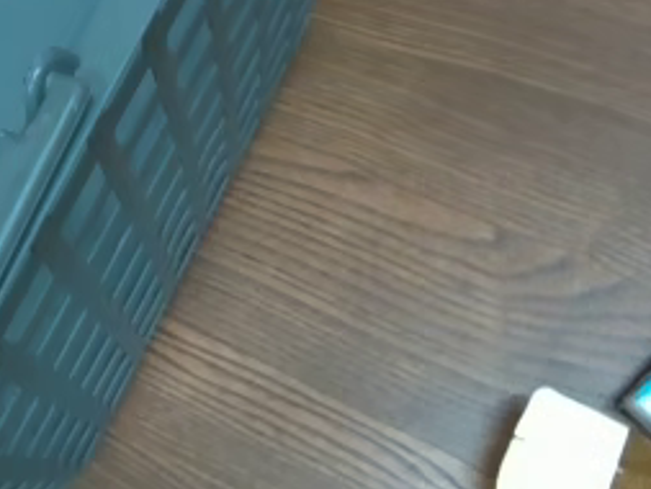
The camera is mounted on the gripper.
sensor-to-point at (402, 178) distance:
48.4 cm
camera depth of the point at (163, 407):
44.0 cm
the point at (585, 75) camera range:
50.3 cm
the point at (546, 474) depth from viewpoint:
38.5 cm
camera depth of the point at (325, 469):
42.9 cm
